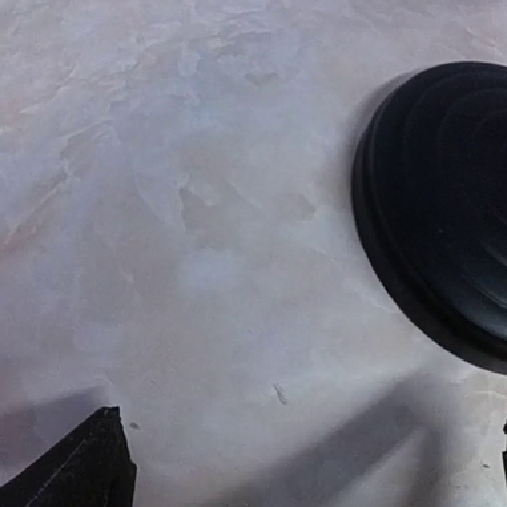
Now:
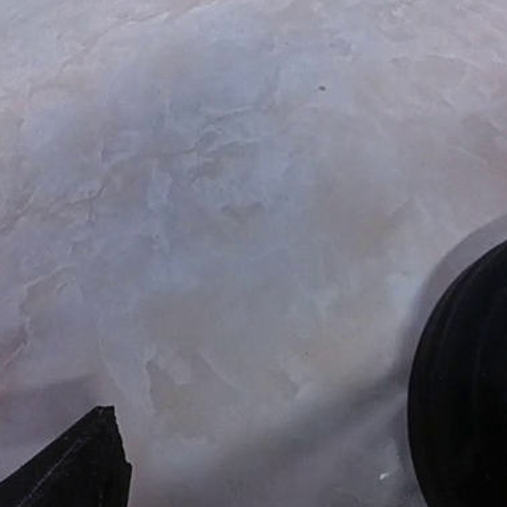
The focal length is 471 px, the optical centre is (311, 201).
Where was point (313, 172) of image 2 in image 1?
[319, 53]
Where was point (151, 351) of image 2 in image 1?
[183, 180]
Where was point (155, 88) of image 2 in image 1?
out of view
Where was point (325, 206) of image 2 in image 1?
[331, 77]
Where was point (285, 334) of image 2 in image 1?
[302, 166]
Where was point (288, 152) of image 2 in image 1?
[297, 39]
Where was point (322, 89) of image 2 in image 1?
out of view
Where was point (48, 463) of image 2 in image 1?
on the gripper
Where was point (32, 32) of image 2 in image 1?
out of view
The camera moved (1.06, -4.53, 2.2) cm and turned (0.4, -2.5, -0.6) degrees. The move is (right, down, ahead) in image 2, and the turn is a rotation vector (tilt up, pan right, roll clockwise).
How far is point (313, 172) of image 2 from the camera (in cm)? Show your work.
In image 1: (319, 53)
Lens distortion: too large to triangulate
Depth by eye ~ 15.0 cm
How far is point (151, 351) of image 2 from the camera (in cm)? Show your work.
In image 1: (183, 180)
Lens distortion: too large to triangulate
Depth by eye ~ 11.6 cm
